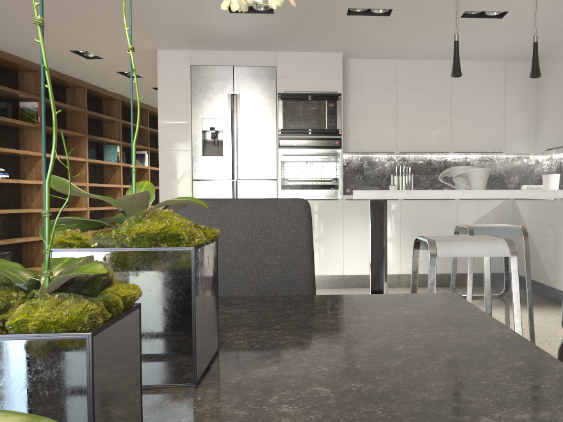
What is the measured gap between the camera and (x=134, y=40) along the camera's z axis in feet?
18.6

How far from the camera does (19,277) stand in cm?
45

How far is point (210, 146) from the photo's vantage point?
611 centimetres

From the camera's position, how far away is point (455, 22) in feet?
15.7

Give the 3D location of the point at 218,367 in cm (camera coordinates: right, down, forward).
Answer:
(-8, 19, 69)

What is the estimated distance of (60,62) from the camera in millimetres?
6678

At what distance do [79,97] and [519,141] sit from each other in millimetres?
5580

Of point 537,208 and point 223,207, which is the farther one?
point 537,208

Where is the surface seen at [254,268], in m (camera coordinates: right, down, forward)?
(-0.07, 0.14, 1.43)

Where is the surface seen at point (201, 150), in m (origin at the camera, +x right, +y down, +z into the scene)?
(-0.82, -0.62, 6.01)

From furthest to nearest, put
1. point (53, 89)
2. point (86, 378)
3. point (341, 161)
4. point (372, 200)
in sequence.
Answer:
point (53, 89), point (341, 161), point (372, 200), point (86, 378)

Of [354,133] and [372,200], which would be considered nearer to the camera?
[372,200]

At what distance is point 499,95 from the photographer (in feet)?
19.9

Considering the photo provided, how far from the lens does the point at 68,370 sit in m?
0.39

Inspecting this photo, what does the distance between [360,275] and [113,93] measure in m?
4.68

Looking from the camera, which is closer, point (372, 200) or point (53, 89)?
point (372, 200)

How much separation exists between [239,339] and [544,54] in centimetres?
599

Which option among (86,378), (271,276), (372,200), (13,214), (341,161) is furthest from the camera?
(13,214)

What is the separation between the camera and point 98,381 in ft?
1.32

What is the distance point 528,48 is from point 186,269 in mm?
5829

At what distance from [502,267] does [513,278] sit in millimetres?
4078

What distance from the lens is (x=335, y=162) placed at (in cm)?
594

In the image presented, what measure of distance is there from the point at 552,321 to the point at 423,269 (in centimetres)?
187
